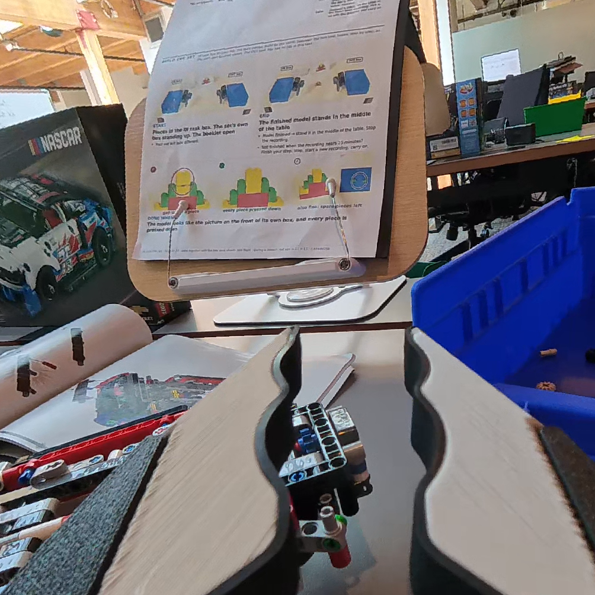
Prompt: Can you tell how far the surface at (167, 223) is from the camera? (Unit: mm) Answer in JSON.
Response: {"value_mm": 572}

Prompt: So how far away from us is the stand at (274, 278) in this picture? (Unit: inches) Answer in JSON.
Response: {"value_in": 19.3}

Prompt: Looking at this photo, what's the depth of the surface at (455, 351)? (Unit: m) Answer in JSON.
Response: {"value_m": 0.281}

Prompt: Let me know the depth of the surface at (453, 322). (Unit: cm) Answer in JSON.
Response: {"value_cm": 28.0}

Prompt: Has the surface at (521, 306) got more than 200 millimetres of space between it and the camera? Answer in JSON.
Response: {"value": true}

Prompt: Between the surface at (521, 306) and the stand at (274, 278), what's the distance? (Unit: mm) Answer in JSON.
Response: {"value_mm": 239}

